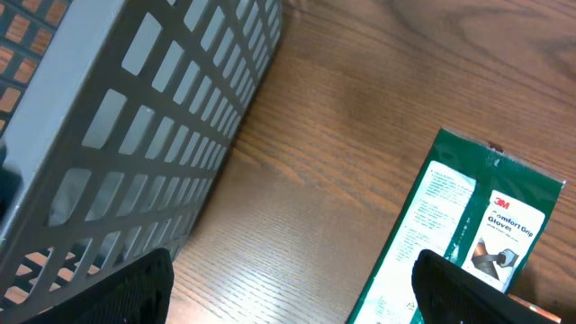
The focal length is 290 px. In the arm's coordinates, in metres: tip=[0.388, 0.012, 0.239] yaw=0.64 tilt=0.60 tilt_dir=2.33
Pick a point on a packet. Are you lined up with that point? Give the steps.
Packet: at (482, 197)
Spot straight below the gripper: (306, 221)
Error right in the picture ≈ 0.190 m
Error up in the picture ≈ 0.029 m
Picture right, in the arm's axes = (cos(yaw), sin(yaw)) = (cos(0.64), sin(0.64)) = (0.802, 0.597)
Picture up, in the arm's axes = (-sin(yaw), cos(yaw)) = (-0.597, 0.802)
Move = error right · picture right + error up · picture up = 0.190 · (0.802, 0.597) + 0.029 · (-0.597, 0.802) = (0.135, 0.137) m
New position = tip + move = (0.388, 0.012) + (0.135, 0.137) = (0.523, 0.149) m
Distance to move = √(0.135² + 0.137²) = 0.192 m
Lined up (within 0.02 m)? 0.192 ≥ 0.02, so no
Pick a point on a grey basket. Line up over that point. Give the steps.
Grey basket: at (124, 116)
Spot straight below the gripper: (306, 221)
Error right in the picture ≈ -0.076 m
Error up in the picture ≈ 0.058 m
Picture right, in the arm's axes = (cos(yaw), sin(yaw)) = (cos(0.64), sin(0.64)) = (0.802, 0.597)
Picture up, in the arm's axes = (-sin(yaw), cos(yaw)) = (-0.597, 0.802)
Move = error right · picture right + error up · picture up = -0.076 · (0.802, 0.597) + 0.058 · (-0.597, 0.802) = (-0.096, 0.001) m
New position = tip + move = (0.388, 0.012) + (-0.096, 0.001) = (0.292, 0.013) m
Distance to move = √((-0.096)² + 0.001²) = 0.096 m
Lined up to begin with (within 0.02 m)? 0.096 ≥ 0.02, so no
